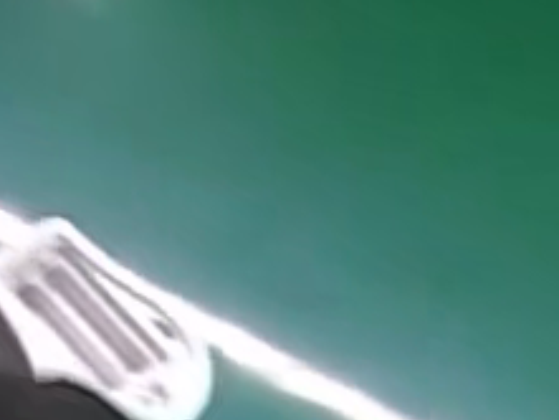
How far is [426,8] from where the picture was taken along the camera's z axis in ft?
5.292

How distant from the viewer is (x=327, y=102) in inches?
74.60

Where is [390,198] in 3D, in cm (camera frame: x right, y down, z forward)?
(15.1, -1.5, 209.1)

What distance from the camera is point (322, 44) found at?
184.1cm

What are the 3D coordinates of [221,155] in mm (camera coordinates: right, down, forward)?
(-80, -74, 2090)

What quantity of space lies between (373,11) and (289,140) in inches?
13.83

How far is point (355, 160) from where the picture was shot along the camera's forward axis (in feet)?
6.612

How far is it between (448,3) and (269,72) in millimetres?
374

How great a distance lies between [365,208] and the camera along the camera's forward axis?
211.1 centimetres

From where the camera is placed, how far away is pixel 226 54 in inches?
75.03

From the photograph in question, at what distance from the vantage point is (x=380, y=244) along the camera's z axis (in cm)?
213.7

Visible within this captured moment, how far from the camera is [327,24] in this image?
5.852 feet

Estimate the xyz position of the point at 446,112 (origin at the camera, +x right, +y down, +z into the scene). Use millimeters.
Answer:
(189, -110, 1753)

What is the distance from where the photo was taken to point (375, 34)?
68.77 inches
